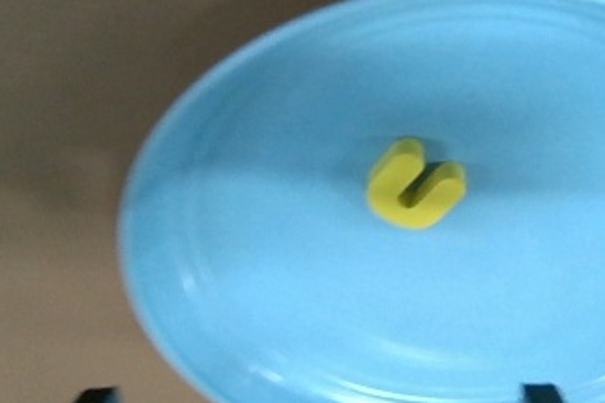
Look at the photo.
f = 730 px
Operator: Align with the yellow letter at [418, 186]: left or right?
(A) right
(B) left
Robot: A
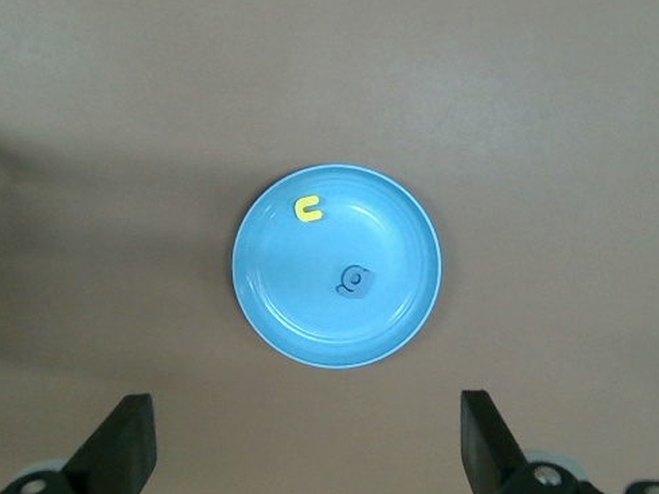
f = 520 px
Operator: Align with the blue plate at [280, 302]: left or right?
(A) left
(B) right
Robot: A
